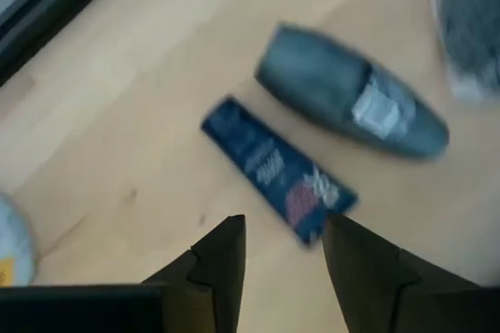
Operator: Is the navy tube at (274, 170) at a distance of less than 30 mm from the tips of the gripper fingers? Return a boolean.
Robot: False
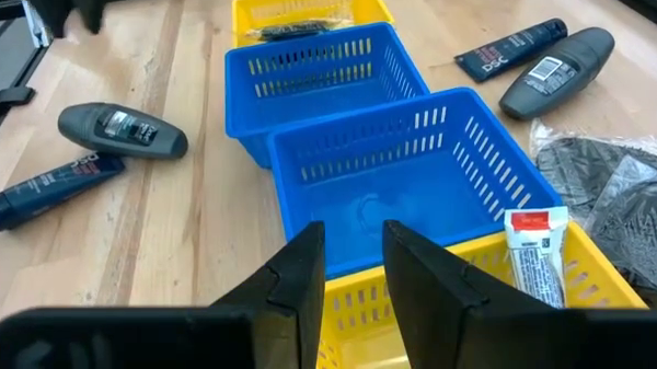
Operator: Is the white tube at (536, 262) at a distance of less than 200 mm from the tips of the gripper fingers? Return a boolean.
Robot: True
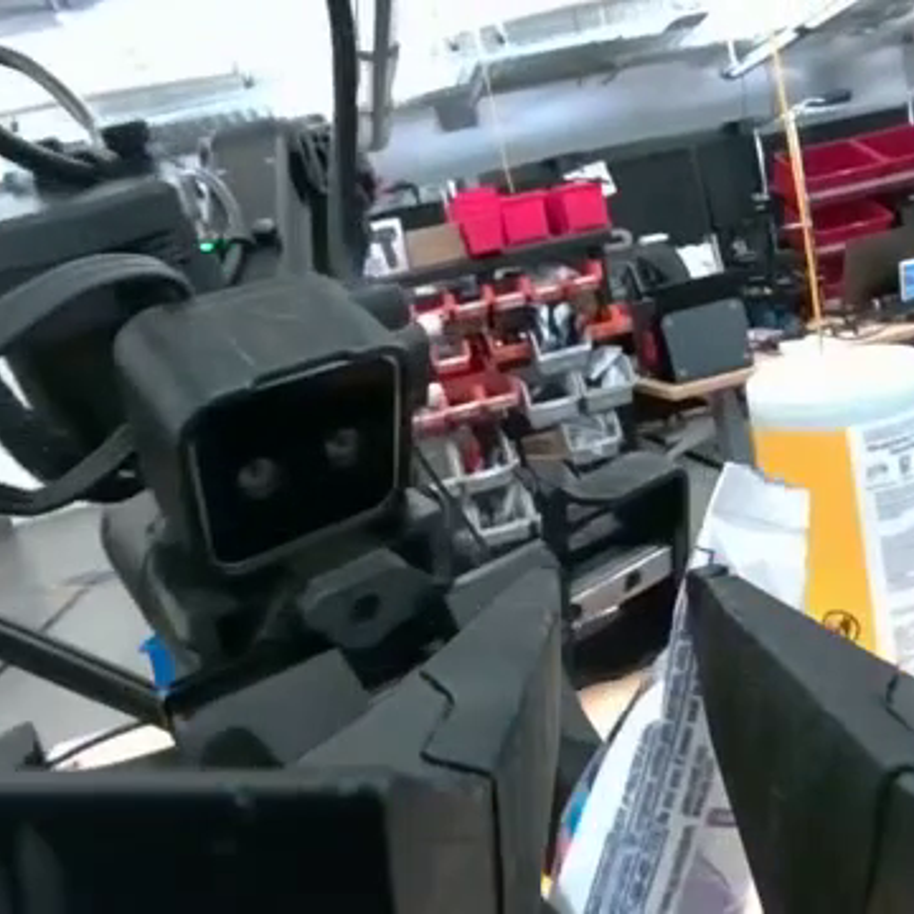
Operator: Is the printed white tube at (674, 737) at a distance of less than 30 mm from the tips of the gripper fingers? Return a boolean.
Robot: True
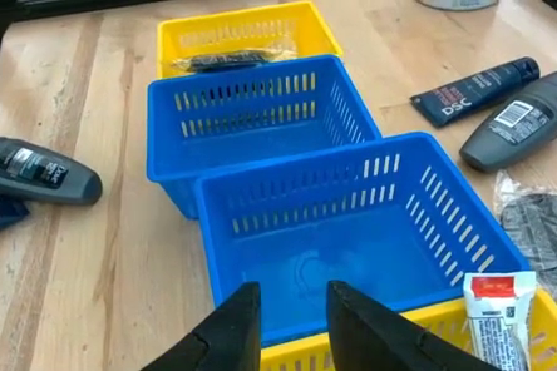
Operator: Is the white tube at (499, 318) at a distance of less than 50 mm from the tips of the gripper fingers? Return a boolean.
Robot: False
